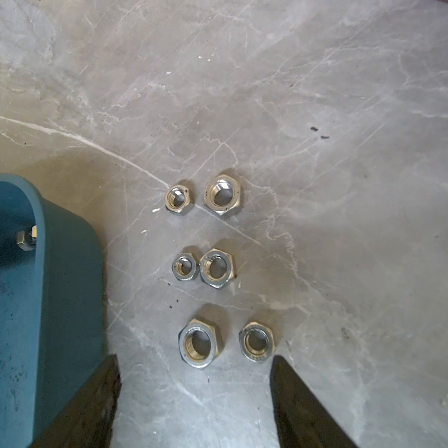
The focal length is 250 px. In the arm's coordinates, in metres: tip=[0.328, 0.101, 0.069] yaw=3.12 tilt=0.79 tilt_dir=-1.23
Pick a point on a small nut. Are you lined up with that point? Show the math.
Small nut: pixel (255, 335)
Spot straight below the gripper: (227, 342)
Gap right in the image ≈ 0.018 m
Gap up in the image ≈ 0.005 m
Image right, in the arm's axes = (cos(yaw), sin(yaw)) = (cos(3.12), sin(3.12)) = (-1.000, 0.022)
Image up, in the arm's axes = (-sin(yaw), cos(yaw)) = (-0.022, -1.000)
Move = gap right * image right + gap up * image up = 0.018 * (-1.000, 0.022) + 0.005 * (-0.022, -1.000) = (-0.018, -0.005) m
New position = tip + move = (0.328, 0.101) + (-0.018, -0.005) = (0.310, 0.096) m
Length of the move = sqrt((-0.018)^2 + (-0.005)^2) = 0.019 m
Lined up (within 0.02 m)? 0.019 < 0.02, so yes
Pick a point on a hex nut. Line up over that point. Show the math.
Hex nut: pixel (179, 201)
Spot straight below the gripper: (227, 342)
Gap right in the image ≈ -0.032 m
Gap up in the image ≈ 0.088 m
Image right, in the arm's axes = (cos(yaw), sin(yaw)) = (cos(3.12), sin(3.12)) = (-1.000, 0.022)
Image up, in the arm's axes = (-sin(yaw), cos(yaw)) = (-0.022, -1.000)
Move = gap right * image right + gap up * image up = -0.032 * (-1.000, 0.022) + 0.088 * (-0.022, -1.000) = (0.030, -0.089) m
New position = tip + move = (0.328, 0.101) + (0.030, -0.089) = (0.358, 0.012) m
Length of the move = sqrt(0.030^2 + (-0.089)^2) = 0.094 m
Lined up before the move (within 0.02 m)? 0.094 >= 0.02, so no
